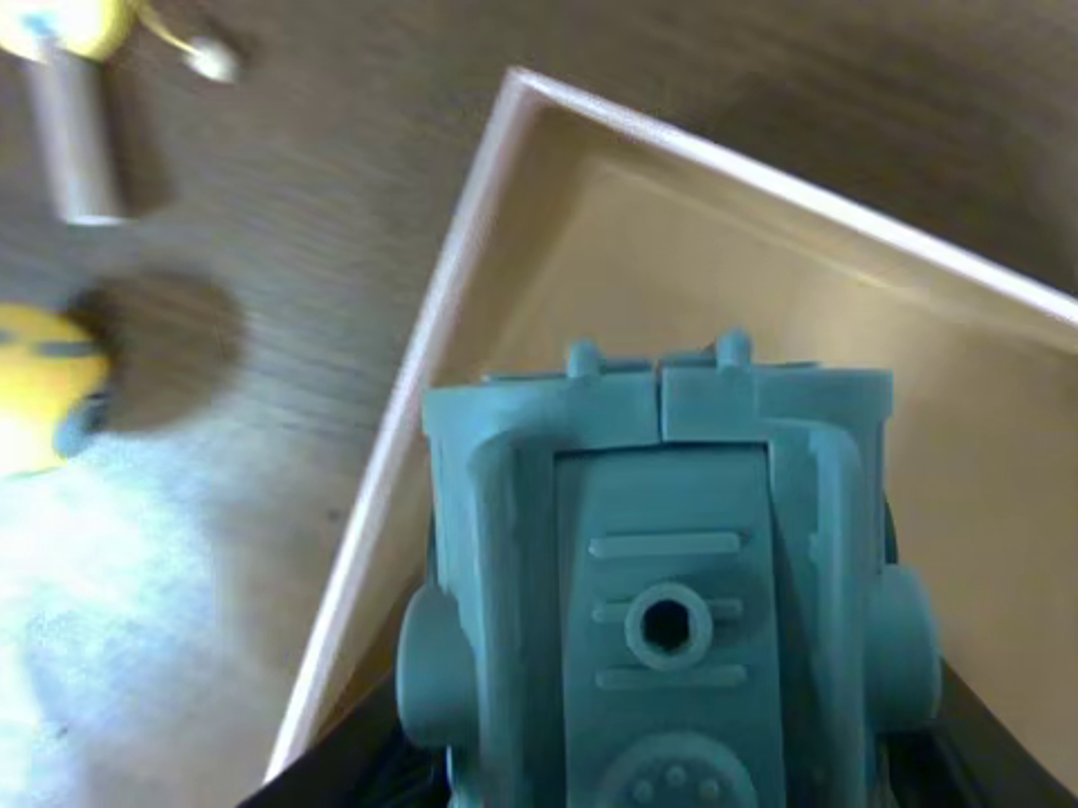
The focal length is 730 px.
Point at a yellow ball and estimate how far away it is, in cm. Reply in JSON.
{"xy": [16, 366], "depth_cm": 22.8}
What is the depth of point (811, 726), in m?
0.068
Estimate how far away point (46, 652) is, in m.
0.294
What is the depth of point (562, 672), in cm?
6.8
